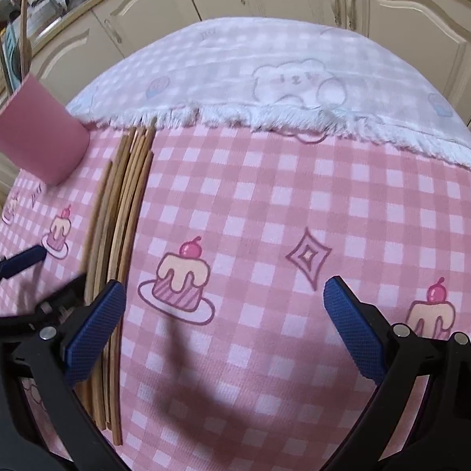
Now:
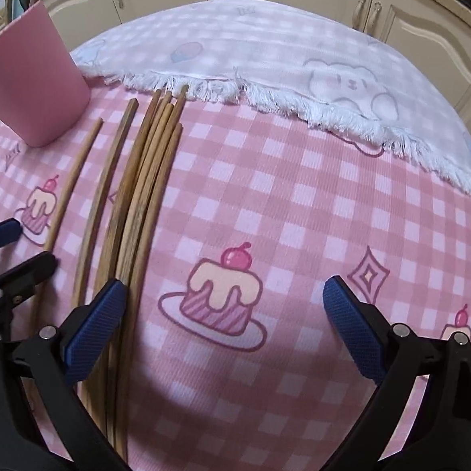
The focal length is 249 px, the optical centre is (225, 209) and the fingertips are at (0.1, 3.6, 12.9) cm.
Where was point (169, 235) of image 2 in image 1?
[144, 238]
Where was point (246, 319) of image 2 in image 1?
[199, 298]
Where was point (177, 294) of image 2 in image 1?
[150, 282]
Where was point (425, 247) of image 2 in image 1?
[376, 221]
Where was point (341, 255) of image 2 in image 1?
[279, 238]
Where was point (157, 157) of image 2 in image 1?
[134, 180]
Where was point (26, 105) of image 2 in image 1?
[38, 155]
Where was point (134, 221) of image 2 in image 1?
[119, 231]
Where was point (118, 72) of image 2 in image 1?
[105, 116]
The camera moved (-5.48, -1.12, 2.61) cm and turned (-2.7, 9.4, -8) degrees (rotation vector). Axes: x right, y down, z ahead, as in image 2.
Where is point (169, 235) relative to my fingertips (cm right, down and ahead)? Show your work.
In image 1: (144, 238)
Lens distortion: small
With the camera's turn undone = (144, 238) rotated by (2.7, -9.4, 8) degrees = (94, 213)
Parallax in x = 94 - 169 = -75 px
Pixels from centre = 94 - 225 = -131 px
Depth = (focal length * move right - pixels from centre * move ahead) / parallax = (249 * (-5.48) - (-131) * 2.61) / (-75) = (-1364.52 - (-341.91)) / (-75) = -1022.61 / (-75) = 13.6 cm
Right of the camera = (x - centre x) * depth / focal length = (169 - 225) * 13.6 / 249 = -3.1 cm
Down from the camera = (y - centre y) * depth / focal length = (235 - 209) * 13.6 / 249 = 1.4 cm
From the fingertips = (right, down, depth) - fingertips = (-3.1, 1.4, 13.6) - (0.1, 3.6, 12.9) = (-3.2, -2.2, 0.7) cm
Between the fingers? no
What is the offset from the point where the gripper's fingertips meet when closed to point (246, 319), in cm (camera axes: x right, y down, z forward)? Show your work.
In image 1: (199, 298)
Lens distortion: small
With the camera's turn undone = (199, 298) rotated by (2.7, -9.4, 8) degrees = (146, 280)
Parallax in x = 146 - 246 = -100 px
Pixels from centre = 146 - 225 = -79 px
Depth = (focal length * move right - pixels from centre * move ahead) / parallax = (249 * (-5.48) - (-79) * 2.61) / (-100) = (-1364.52 - (-206.19)) / (-100) = -1158.33 / (-100) = 11.6 cm
Right of the camera ~ 1.0 cm
Down from the camera ~ 5.5 cm
From the fingertips = (right, down, depth) - fingertips = (1.0, 5.5, 11.6) - (0.1, 3.6, 12.9) = (0.9, 1.9, -1.3) cm
Between the fingers? maybe
